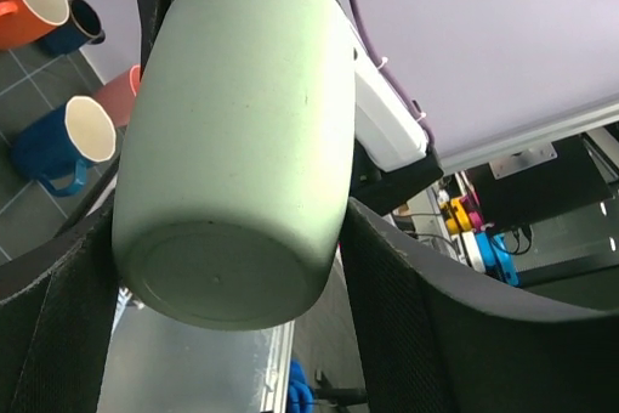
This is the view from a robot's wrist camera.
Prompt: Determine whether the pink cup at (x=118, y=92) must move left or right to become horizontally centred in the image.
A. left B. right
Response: B

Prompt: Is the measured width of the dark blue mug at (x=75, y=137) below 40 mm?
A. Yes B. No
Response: B

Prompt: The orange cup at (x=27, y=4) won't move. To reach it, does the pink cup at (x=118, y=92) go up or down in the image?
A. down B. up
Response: B

